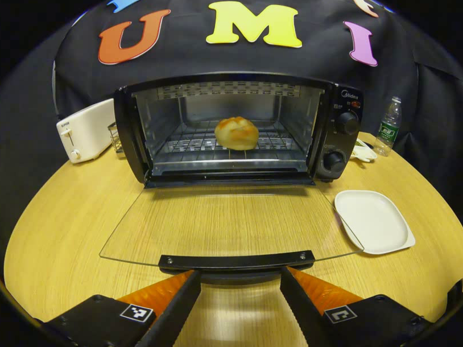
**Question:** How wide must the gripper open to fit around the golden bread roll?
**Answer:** 6.5 cm

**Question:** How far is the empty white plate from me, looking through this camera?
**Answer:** 22.3 cm

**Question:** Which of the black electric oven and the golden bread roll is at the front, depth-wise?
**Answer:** the black electric oven

